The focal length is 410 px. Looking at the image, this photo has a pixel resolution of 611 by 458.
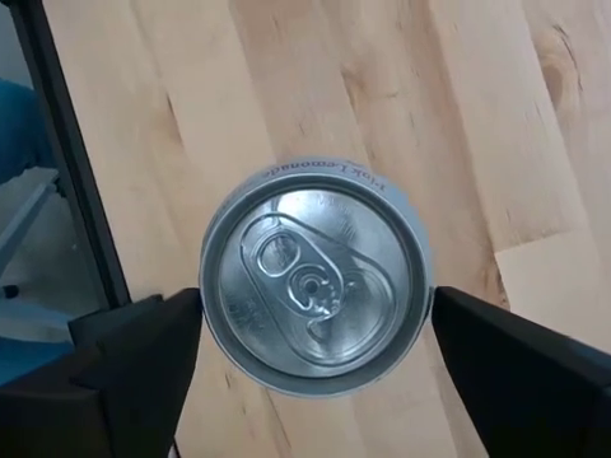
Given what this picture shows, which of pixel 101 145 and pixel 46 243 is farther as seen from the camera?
pixel 46 243

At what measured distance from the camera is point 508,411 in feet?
0.258

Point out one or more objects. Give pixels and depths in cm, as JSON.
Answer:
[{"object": "can", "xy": [316, 283], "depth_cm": 10.0}]

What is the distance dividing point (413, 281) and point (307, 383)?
36 millimetres

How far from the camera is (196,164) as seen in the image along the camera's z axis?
0.727 ft

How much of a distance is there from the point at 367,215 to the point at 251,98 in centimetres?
14.3

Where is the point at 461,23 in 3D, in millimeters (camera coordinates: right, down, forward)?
(76, -101, 207)

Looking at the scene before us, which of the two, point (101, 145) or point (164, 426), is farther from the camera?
point (101, 145)

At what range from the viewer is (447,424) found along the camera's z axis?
21.3 centimetres

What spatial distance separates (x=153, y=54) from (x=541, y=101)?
0.200 m

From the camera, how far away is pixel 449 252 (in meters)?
0.211

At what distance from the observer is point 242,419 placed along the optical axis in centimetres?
22.3

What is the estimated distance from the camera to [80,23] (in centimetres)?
22.6

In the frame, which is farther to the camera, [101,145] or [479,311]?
[101,145]

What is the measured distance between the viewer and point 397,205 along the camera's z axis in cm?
9.8

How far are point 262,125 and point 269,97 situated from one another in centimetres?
1.5

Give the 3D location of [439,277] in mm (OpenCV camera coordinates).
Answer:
(67, 25, 211)

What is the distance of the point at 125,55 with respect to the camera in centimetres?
22.4
